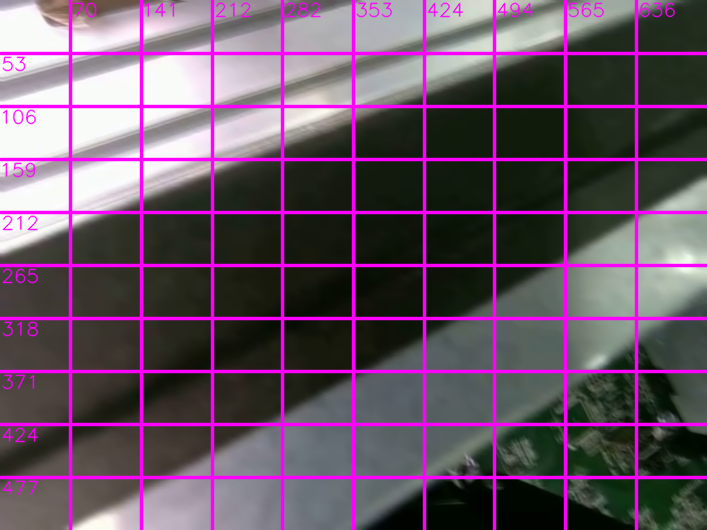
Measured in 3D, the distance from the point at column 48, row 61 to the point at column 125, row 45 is 3 centimetres.
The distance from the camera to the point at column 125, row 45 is 19 centimetres.
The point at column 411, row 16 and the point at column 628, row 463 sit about 24 centimetres from each other.
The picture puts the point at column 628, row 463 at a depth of 19 centimetres.
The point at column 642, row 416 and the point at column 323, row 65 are 22 centimetres apart.
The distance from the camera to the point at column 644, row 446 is 19 centimetres.
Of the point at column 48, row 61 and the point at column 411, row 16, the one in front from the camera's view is the point at column 48, row 61.
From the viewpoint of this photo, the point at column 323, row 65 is 21 centimetres away.
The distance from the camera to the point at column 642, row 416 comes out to 20 centimetres.
